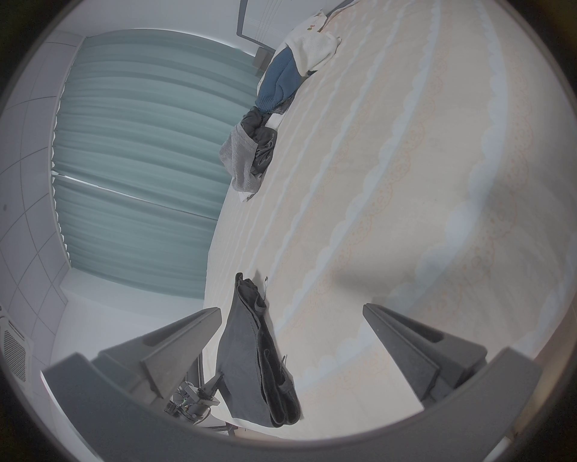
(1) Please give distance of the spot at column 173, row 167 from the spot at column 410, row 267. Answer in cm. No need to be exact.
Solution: 179 cm.
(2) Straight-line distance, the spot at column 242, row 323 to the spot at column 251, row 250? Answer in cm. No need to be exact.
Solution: 15 cm.
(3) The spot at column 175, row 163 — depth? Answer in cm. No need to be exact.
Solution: 123 cm.
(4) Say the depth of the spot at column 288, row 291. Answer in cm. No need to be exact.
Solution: 19 cm.
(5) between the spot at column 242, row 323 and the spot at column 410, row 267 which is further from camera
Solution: The spot at column 242, row 323.
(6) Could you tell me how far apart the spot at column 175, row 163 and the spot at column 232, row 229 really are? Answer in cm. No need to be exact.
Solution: 125 cm.
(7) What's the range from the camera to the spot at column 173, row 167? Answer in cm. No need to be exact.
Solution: 124 cm.
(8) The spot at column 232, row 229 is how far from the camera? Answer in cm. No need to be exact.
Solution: 60 cm.
